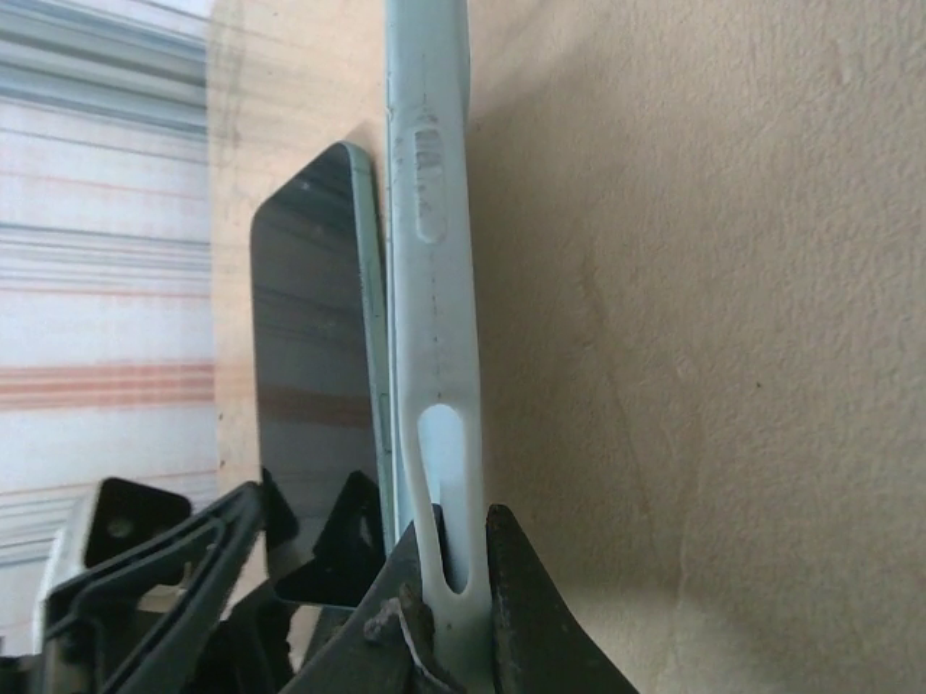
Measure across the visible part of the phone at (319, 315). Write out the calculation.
True size ≈ 14.5 cm
Edges: (313, 160), (331, 604)
Apparent size = √((331 − 313)² + (604 − 160)²) = 444 px
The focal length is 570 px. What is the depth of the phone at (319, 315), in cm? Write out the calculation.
Distance = focal length × true size / apparent size = 570 × 14.5 / 444 = 18.6 cm
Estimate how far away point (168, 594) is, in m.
0.18
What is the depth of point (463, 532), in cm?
7.4
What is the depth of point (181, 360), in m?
0.46
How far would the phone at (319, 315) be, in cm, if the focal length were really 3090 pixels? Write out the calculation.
Distance = focal length × true size / apparent size = 3090 × 14.5 / 444 = 100.9 cm
